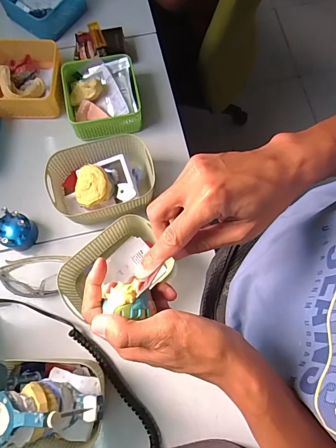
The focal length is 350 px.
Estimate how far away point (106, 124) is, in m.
0.634
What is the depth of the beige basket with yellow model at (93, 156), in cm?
60.1
